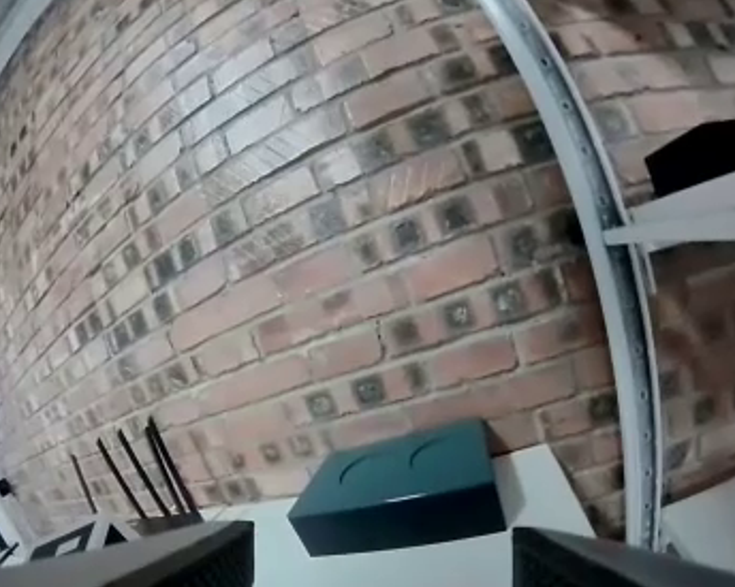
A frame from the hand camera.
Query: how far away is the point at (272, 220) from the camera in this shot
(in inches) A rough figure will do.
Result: 18 inches.
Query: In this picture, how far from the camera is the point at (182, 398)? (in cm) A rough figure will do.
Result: 52 centimeters.
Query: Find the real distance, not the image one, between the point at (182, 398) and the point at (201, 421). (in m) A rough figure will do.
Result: 0.06 meters.
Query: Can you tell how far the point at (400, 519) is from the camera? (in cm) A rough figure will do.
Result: 27 centimeters.
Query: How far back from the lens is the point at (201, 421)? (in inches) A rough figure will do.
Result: 20 inches.
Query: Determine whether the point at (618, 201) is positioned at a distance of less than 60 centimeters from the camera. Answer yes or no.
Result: Yes.
